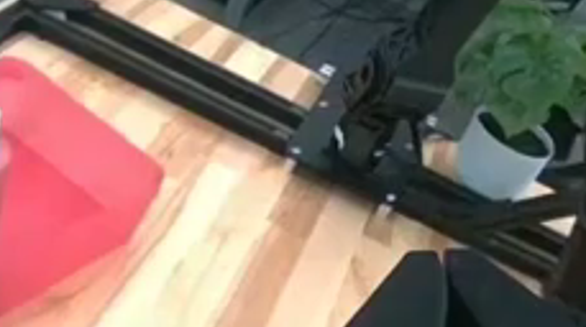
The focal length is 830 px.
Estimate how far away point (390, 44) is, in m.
0.81
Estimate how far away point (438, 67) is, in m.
0.79
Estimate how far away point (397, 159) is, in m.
0.89
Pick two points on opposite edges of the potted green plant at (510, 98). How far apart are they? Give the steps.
Actual size: about 20.6 cm
Opposite edges: (458, 165), (573, 21)
Size in the image = sqrt((573 - 458)^2 + (165 - 21)^2) = 184 px
